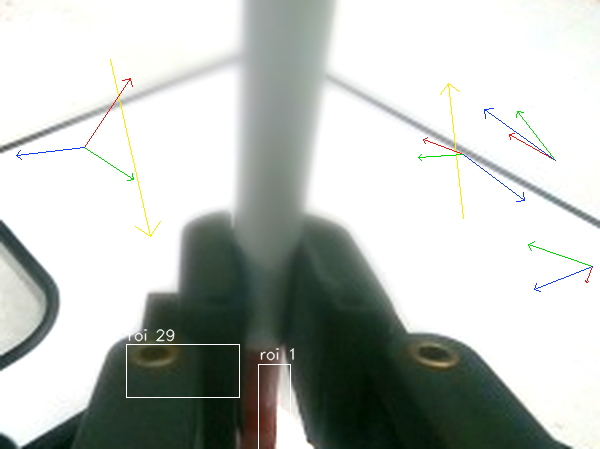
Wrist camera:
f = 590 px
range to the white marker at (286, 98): 7.5 cm
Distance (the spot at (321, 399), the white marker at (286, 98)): 4.0 cm
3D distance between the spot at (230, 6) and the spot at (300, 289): 26.3 cm
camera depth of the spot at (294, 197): 8.6 cm
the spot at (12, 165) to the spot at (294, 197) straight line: 14.6 cm
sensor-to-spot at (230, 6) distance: 31.7 cm
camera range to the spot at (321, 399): 7.9 cm
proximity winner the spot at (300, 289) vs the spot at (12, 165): the spot at (300, 289)
